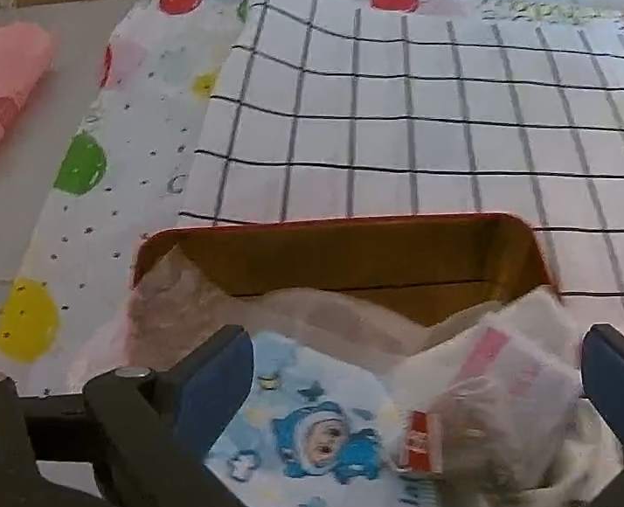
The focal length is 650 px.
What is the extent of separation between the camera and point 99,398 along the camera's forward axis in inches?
3.74

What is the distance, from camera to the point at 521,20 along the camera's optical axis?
1.682 ft

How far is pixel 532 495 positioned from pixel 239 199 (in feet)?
0.795

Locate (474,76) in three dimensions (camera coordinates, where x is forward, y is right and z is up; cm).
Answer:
(46.1, 11.8, 13.0)

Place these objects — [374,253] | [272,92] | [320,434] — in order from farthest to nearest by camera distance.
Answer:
1. [272,92]
2. [374,253]
3. [320,434]

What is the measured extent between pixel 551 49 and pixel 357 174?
8.48 inches

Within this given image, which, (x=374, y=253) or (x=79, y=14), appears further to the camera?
(x=79, y=14)

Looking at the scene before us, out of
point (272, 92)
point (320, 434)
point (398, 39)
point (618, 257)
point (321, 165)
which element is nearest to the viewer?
point (320, 434)

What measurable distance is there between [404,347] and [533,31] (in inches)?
13.71

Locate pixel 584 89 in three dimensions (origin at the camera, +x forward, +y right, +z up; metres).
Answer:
(0.452, 0.203, 0.122)

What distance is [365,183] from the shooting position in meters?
0.396

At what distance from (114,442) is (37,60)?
44.3cm

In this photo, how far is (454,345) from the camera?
255 millimetres

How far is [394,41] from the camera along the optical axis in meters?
0.489

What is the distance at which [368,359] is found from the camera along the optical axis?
0.267 m

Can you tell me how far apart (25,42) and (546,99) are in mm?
394

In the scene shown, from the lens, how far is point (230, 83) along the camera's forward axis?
17.02 inches

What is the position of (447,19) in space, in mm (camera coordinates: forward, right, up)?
(511, 109, 193)

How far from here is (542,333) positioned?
24.9 cm

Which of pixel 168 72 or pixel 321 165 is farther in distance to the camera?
pixel 168 72

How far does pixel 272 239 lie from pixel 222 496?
0.765 ft

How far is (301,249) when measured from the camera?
0.307m

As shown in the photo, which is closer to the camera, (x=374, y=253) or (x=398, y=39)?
(x=374, y=253)
